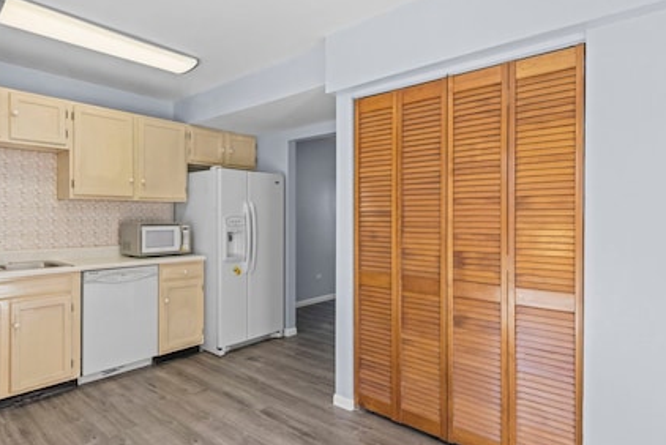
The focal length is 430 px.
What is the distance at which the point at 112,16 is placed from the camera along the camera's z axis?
97.7 inches

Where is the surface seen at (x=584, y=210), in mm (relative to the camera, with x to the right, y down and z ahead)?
(1127, -52, 2096)

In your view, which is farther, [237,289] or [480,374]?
[237,289]

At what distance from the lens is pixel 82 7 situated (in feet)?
7.68

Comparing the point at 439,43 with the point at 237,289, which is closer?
the point at 439,43

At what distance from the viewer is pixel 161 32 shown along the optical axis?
9.01 ft

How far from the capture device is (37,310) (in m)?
2.81

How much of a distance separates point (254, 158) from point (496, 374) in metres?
3.28

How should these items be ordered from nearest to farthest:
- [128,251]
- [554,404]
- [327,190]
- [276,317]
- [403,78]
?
[554,404], [403,78], [128,251], [276,317], [327,190]

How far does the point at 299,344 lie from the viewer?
4.35 meters

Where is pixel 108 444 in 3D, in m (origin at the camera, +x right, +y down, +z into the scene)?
(-1.30, 1.28, 2.32)

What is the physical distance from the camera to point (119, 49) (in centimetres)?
284

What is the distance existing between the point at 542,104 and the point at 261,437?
2.36m

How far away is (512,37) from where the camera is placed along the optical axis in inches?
86.9

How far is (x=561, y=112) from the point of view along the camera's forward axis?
2.17m

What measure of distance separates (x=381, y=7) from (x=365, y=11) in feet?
0.32

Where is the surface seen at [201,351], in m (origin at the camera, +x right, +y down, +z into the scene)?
(-1.29, 1.25, 4.01)

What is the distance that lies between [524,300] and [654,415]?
0.65m

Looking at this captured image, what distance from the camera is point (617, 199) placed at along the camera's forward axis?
2.01 metres

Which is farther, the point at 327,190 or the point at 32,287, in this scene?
the point at 327,190

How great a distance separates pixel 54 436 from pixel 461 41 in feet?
10.5

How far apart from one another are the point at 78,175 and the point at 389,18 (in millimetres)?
2587

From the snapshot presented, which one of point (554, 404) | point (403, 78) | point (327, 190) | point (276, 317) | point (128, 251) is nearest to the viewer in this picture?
point (554, 404)
